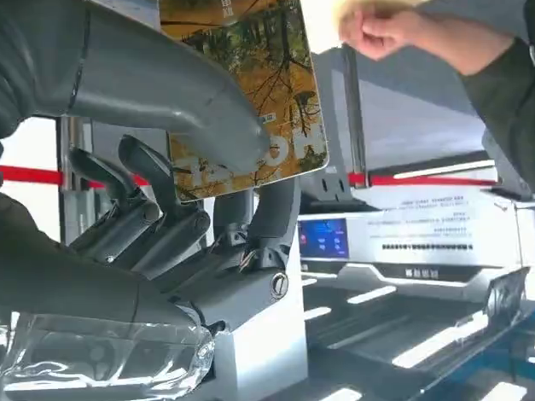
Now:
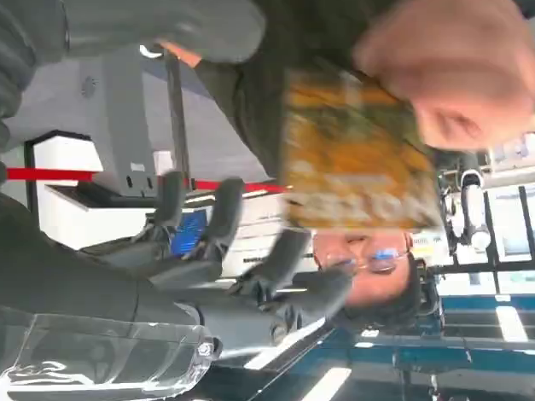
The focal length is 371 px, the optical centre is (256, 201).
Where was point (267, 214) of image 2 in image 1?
[412, 200]
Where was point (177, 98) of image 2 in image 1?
[354, 89]
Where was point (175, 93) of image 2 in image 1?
[353, 86]
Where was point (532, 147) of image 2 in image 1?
out of view
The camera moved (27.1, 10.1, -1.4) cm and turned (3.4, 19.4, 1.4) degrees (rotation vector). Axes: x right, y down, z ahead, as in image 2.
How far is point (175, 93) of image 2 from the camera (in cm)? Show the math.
Same point in image 1: (353, 86)
Lens distortion: small
With the camera's turn undone = (353, 86) rotated by (-3.4, -19.4, -1.4) degrees = (222, 112)
Parallax in x = 222 − 175 = 47 px
Pixels from centre = 222 − 256 = -34 px
Depth = (focal length × move right − pixels from centre × move ahead) / parallax = (371 × 27.1 − (-34) × (-1.4)) / 47 = (10054.1 − 47.6) / 47 = 10006.5 / 47 = 212.9 cm
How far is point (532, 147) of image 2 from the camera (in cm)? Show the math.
Same point in image 1: out of view, so can't triangulate
Estimated depth ≈ 223.8 cm
